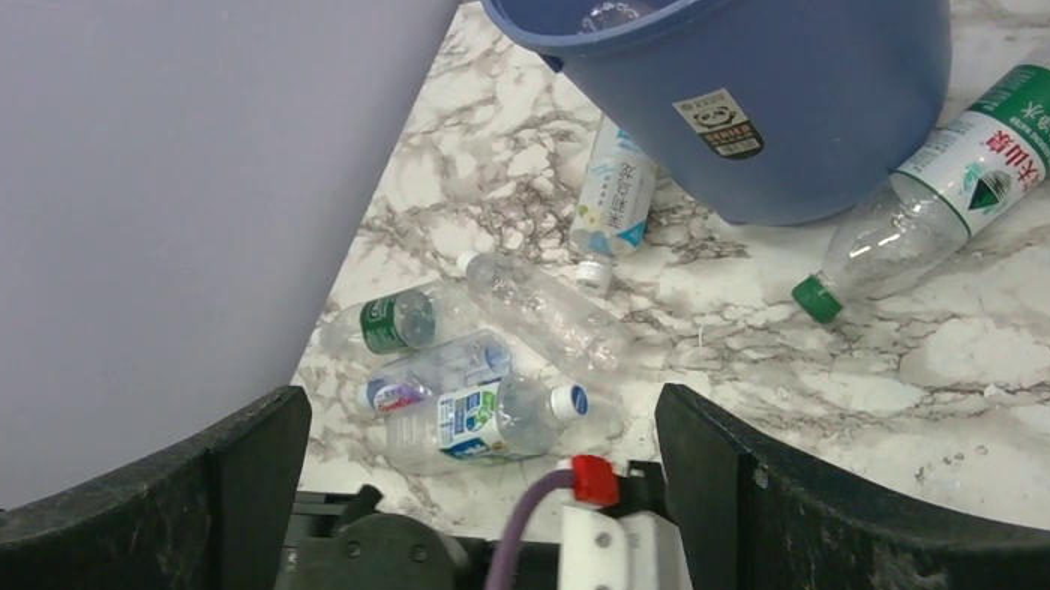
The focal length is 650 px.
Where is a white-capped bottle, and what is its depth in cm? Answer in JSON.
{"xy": [492, 422], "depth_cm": 54.1}
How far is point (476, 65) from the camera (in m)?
0.86
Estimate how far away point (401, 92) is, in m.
0.95
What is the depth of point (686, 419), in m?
0.13
